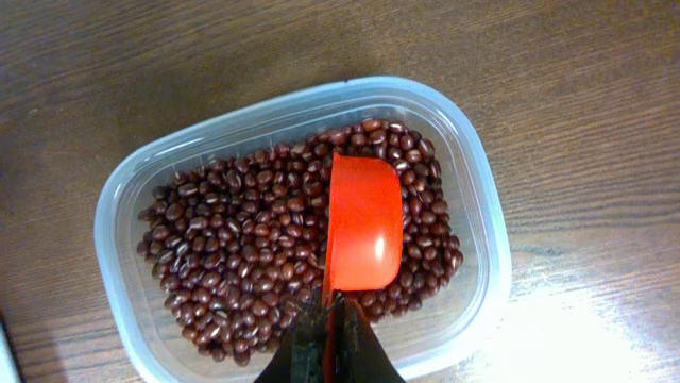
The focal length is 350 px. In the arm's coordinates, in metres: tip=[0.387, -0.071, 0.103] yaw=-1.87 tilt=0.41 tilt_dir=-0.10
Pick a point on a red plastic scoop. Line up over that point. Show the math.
Red plastic scoop: at (364, 225)
Spot straight below the gripper: (345, 278)
Offset right in the picture ~ 0.008 m
Offset up in the picture ~ 0.021 m
Picture right, in the arm's axes = (cos(yaw), sin(yaw)) = (cos(-1.87), sin(-1.87)) = (-0.295, -0.956)
Picture up, in the arm's axes = (-sin(yaw), cos(yaw)) = (0.956, -0.295)
Move = offset right * picture right + offset up * picture up = 0.008 * (-0.295, -0.956) + 0.021 * (0.956, -0.295) = (0.018, -0.014) m
Target = tip + move = (0.387, -0.071) + (0.018, -0.014) = (0.405, -0.085) m
Distance to move = sqrt(0.018**2 + (-0.014)**2) = 0.023 m
Lined up already (within 0.02 m)? 0.023 >= 0.02, so no
